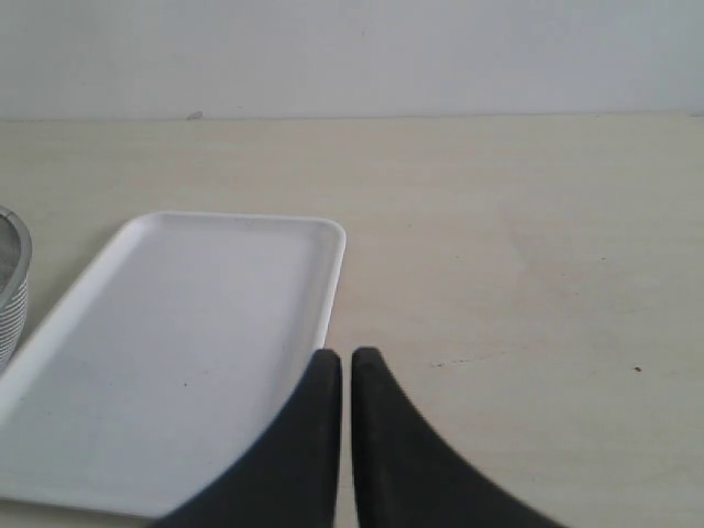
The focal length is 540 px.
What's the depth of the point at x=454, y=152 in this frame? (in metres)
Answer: 0.603 m.
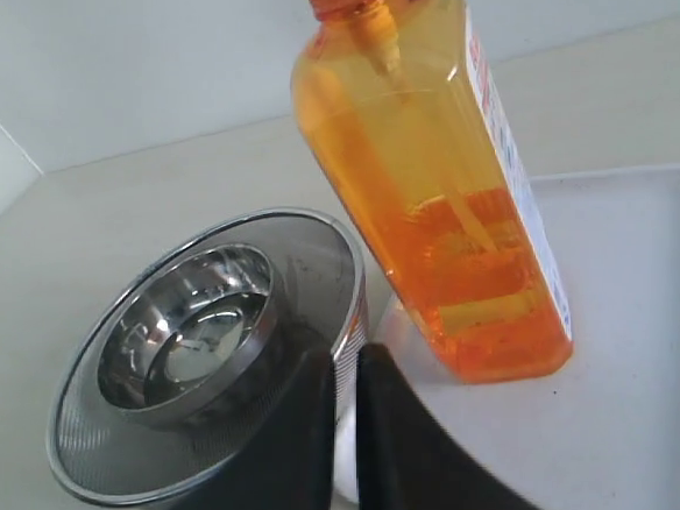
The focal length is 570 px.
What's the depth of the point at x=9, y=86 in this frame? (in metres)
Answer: 0.951 m.
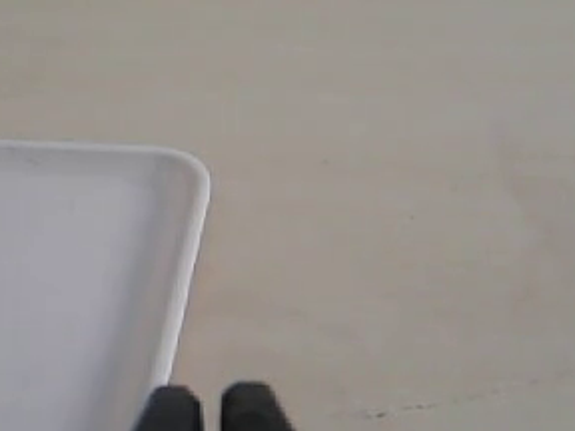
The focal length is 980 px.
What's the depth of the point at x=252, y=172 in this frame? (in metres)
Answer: 0.479 m.
